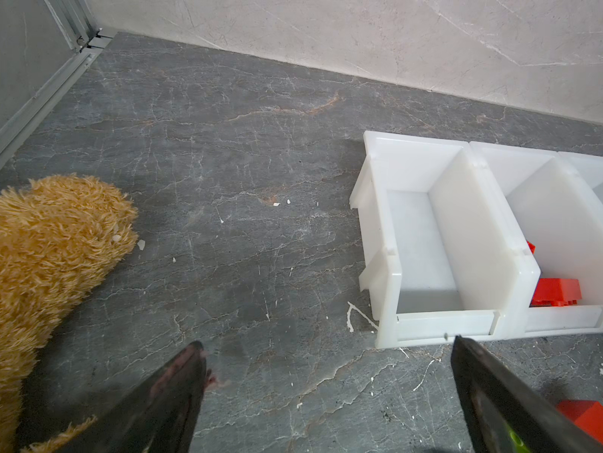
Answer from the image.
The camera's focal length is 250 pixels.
### With 41 millimetres more along my pointing direction, would I still be short of the brown plush toy at pixel 52,234?
[A] Yes
[B] No
[A] Yes

### What left-right and up-down translation of the end effector aligns it with the brown plush toy at pixel 52,234, leaving depth alone?
[A] left by 166 millimetres and up by 12 millimetres
[B] right by 166 millimetres and up by 12 millimetres
[A] left by 166 millimetres and up by 12 millimetres

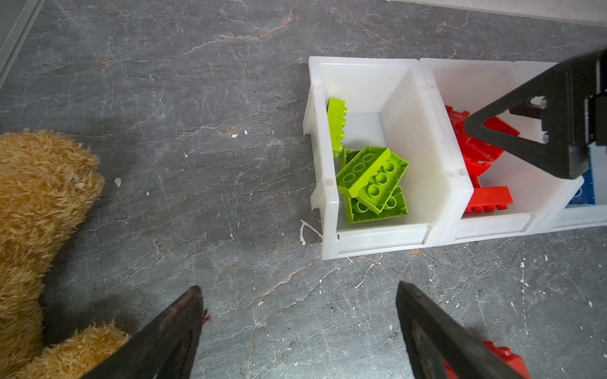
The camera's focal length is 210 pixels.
### With 400 millimetres more along my pointing direction, would I still be short of the green lego at pixel 336,108?
[A] No
[B] Yes
[A] No

### What left-right and up-down translation of the end effector aligns it with the green lego at pixel 336,108, leaving depth alone?
[A] right by 39 millimetres and down by 48 millimetres
[B] left by 39 millimetres and up by 48 millimetres
[C] right by 39 millimetres and up by 48 millimetres
[D] left by 39 millimetres and down by 48 millimetres
[C] right by 39 millimetres and up by 48 millimetres

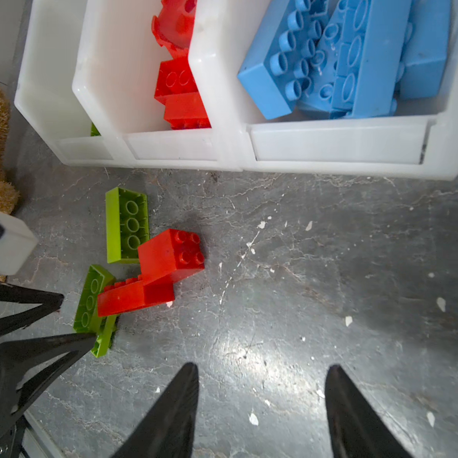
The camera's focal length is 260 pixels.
### With 300 millimetres more along my pointing direction, would I still be short of the green lego at pixel 126,208?
[A] Yes
[B] No
[B] No

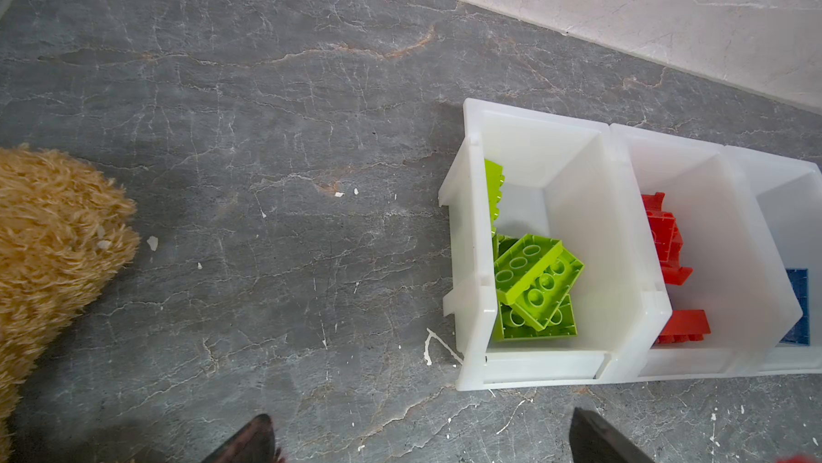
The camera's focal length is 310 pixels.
### With 67 millimetres more along my pointing direction, would I still be short of the green lego at pixel 533,252?
[A] Yes
[B] No
[A] Yes

